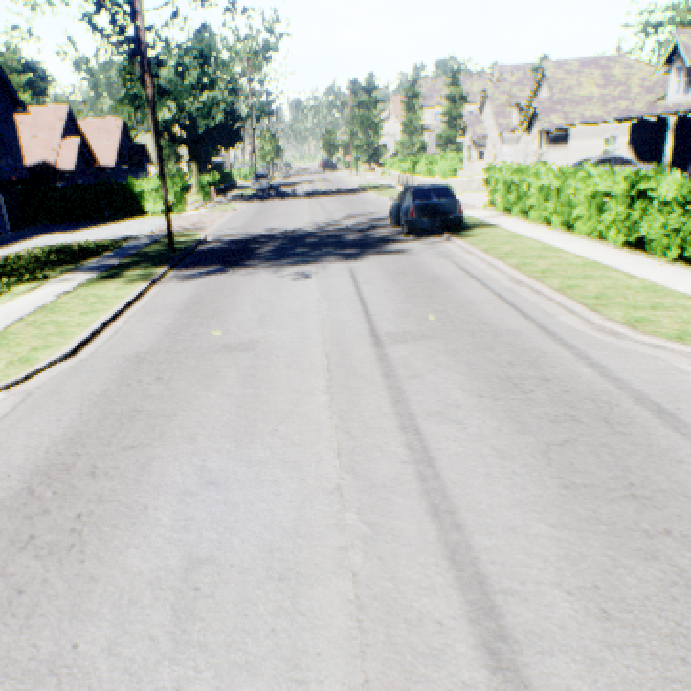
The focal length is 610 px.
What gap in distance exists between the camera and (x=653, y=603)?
4.18 meters

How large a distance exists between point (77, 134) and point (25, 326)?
1661 inches

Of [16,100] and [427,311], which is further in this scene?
[16,100]

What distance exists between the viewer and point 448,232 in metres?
21.8

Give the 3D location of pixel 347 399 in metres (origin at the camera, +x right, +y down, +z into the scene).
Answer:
(-0.01, 0.70, 7.80)

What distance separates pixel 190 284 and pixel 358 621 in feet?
43.4

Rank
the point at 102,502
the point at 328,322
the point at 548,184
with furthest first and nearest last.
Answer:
1. the point at 548,184
2. the point at 328,322
3. the point at 102,502

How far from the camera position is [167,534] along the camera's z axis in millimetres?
4946

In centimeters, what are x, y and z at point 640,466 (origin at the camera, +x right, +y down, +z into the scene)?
(268, 114, 597)

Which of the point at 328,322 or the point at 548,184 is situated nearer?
the point at 328,322

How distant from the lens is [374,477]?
5.86 m

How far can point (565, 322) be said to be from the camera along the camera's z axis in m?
10.9

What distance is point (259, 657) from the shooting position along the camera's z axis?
3676 millimetres

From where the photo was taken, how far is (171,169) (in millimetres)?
67934

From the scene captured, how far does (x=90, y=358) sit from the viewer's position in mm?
9972

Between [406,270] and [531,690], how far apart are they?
1316 centimetres

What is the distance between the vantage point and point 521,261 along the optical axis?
625 inches

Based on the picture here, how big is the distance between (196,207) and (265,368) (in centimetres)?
3695

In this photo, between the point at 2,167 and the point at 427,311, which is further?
the point at 2,167

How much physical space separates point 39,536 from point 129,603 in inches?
54.0

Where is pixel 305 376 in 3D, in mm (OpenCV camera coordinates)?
(-609, 458, 8696)

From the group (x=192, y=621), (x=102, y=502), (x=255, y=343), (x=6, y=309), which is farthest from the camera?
(x=6, y=309)

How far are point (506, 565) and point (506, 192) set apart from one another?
2314 centimetres
